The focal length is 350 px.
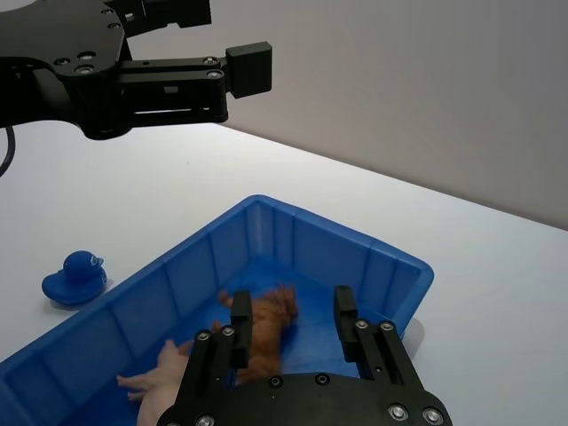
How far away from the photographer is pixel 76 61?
119mm

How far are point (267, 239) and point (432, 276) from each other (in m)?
0.162

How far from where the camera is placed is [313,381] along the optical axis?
0.111 m

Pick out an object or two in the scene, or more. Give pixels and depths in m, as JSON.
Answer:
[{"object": "small blue rubber duck", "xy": [76, 274], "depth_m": 0.318}, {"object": "pink doll", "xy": [161, 379], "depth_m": 0.233}, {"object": "brown doll", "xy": [267, 326], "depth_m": 0.266}]

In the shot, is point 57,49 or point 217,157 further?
point 217,157

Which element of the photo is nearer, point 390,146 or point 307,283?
point 307,283

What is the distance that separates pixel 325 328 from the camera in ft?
0.983

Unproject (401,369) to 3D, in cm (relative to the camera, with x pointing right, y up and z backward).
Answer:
(4.4, -5.7, -12.7)

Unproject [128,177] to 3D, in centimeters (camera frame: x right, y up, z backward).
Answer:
(-22.5, 5.3, -50.7)

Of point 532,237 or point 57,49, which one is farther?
point 532,237

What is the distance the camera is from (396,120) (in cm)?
47.1

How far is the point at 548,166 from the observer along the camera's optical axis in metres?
0.391

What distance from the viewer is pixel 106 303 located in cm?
24.1

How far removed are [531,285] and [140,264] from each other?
1.302 feet

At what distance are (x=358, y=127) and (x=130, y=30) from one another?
379 millimetres

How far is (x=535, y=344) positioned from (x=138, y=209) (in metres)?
0.442

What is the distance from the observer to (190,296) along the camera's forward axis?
0.306 meters

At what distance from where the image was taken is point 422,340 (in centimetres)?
29.3
